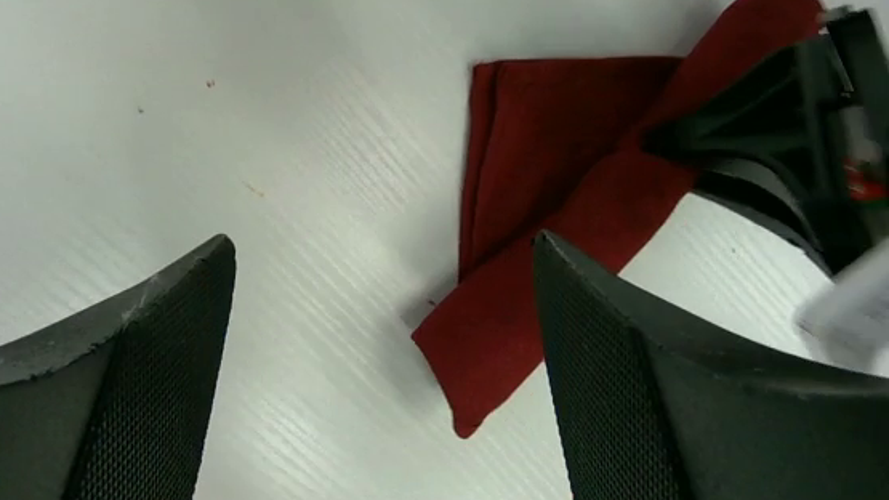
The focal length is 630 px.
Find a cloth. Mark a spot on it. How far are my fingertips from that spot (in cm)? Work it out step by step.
Where the fingertips would meet: at (378, 243), depth: about 14.9 cm
Cloth: at (556, 162), depth: about 30.7 cm
Ahead = object depth - fingertip depth = 30.7 - 14.9 = 15.8 cm
Right of the fingertips: about 8.5 cm
Down from the fingertips: about -2.0 cm
Total distance = sqrt(ahead^2 + right^2 + down^2) = sqrt(15.8^2 + 8.5^2 + (-2.0)^2) = 18.1 cm
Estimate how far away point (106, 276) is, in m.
0.247
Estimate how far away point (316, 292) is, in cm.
27.3
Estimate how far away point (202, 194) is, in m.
0.258
